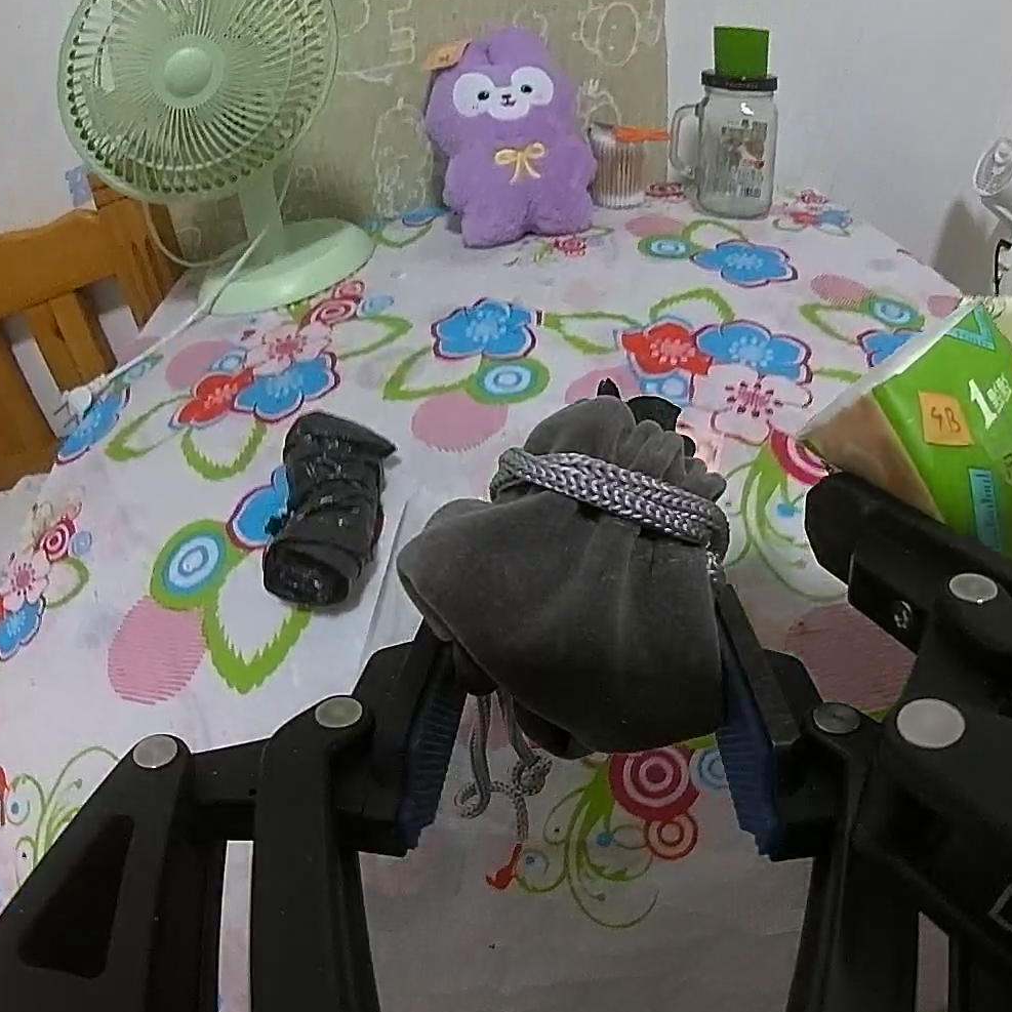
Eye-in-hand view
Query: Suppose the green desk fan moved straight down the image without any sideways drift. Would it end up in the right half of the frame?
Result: no
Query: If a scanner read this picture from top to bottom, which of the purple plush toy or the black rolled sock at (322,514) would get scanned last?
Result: the black rolled sock
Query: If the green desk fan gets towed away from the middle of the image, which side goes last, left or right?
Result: right
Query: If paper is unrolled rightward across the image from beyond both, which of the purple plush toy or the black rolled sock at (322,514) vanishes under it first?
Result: the black rolled sock
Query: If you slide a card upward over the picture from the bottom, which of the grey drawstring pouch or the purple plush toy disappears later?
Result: the purple plush toy
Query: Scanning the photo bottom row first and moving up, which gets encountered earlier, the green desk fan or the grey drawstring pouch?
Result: the grey drawstring pouch
